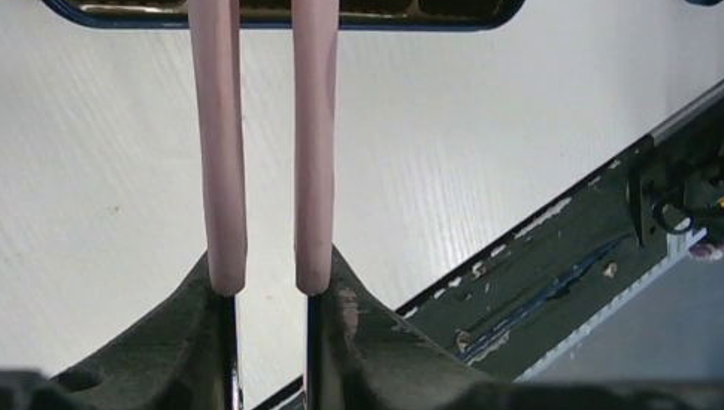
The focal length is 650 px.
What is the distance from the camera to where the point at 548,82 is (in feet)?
1.213

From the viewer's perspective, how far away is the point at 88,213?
0.807 feet

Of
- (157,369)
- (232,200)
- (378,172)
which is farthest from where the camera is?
(378,172)

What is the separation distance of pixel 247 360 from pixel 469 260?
5.77 inches

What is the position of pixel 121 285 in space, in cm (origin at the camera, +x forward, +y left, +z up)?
(26.7, 10.3, -3.5)

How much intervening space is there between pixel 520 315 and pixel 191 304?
1.200 feet

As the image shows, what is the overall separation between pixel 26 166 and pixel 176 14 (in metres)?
0.091

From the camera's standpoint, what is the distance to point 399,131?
12.68 inches

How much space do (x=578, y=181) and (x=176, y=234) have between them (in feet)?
0.866

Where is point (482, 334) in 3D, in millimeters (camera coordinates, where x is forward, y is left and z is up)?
(424, -74, -81)

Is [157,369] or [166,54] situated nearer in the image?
[157,369]

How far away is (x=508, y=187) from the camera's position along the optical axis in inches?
15.15

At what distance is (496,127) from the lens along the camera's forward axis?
14.18 inches

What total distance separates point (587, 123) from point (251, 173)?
223 mm

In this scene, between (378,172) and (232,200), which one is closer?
(232,200)

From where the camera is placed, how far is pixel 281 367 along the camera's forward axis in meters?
0.339

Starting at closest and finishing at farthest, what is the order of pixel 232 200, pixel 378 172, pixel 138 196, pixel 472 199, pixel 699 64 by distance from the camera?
1. pixel 232 200
2. pixel 138 196
3. pixel 378 172
4. pixel 472 199
5. pixel 699 64

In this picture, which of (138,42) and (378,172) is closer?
(138,42)

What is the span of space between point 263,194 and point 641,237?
0.994 ft

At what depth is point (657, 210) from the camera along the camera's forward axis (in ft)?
1.522

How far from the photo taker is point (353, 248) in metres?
0.335

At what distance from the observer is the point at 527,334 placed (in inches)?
17.76

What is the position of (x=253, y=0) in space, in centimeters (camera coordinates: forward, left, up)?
(20.2, 3.5, 6.6)
